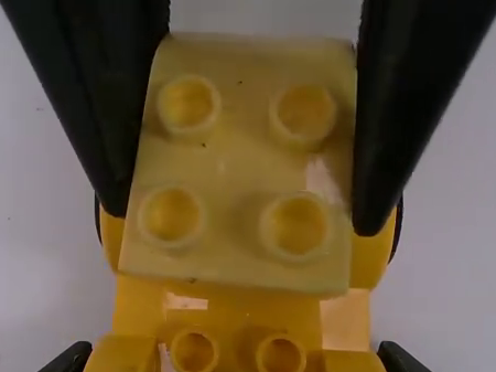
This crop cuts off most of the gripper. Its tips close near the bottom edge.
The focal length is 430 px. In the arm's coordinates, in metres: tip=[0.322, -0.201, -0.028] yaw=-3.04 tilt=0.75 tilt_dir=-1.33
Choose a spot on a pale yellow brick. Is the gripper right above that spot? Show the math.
Pale yellow brick: at (234, 170)
Going straight down, the gripper lands at: (233, 365)
Offset right in the image ≈ 0.006 m
Offset up in the image ≈ 0.030 m
Image right, in the arm's axes = (cos(yaw), sin(yaw)) = (cos(-3.04), sin(-3.04)) = (-0.995, -0.101)
Image up, in the arm's axes = (-sin(yaw), cos(yaw)) = (0.101, -0.995)
Move = offset right * image right + offset up * image up = 0.006 * (-0.995, -0.101) + 0.030 * (0.101, -0.995) = (-0.003, -0.030) m
New position = tip + move = (0.322, -0.201) + (-0.003, -0.030) = (0.319, -0.231) m
Distance to move = sqrt((-0.003)^2 + (-0.030)^2) = 0.030 m
Lined up (within 0.02 m)? 0.030 >= 0.02, so no
